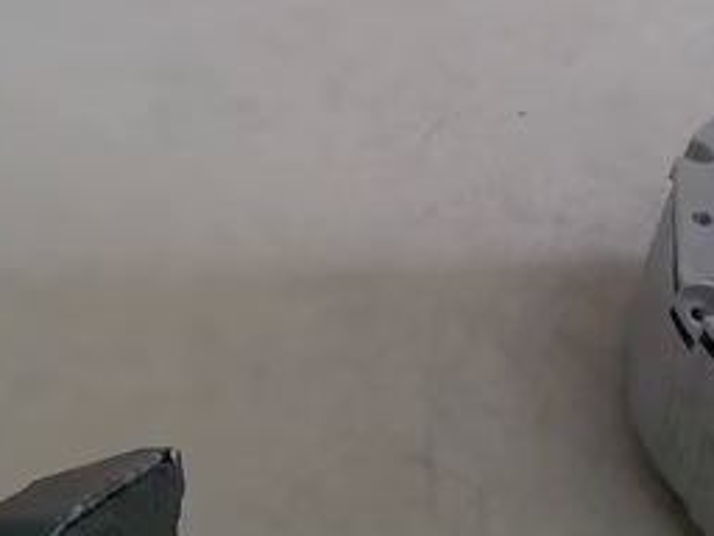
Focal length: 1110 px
Which is the far one, the spot at [707, 358] or the spot at [232, 191]? Format: JSON
=> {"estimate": "spot at [232, 191]"}
Which is the far one, the spot at [280, 355] or the spot at [575, 230]? Format: JSON
=> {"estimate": "spot at [575, 230]"}
Which is the far one, the spot at [163, 462] or the spot at [654, 291]? Format: JSON
=> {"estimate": "spot at [654, 291]"}
Estimate the distance between the camera and the spot at [140, 417]. (in centimeters) Roughly is fine. Format: JSON
=> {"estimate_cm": 16}
Estimate, in the real 3D scene, the distance from the spot at [654, 291] to the spot at [232, 191]. (in centimeters) Roughly is fine. Format: JSON
=> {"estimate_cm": 8}
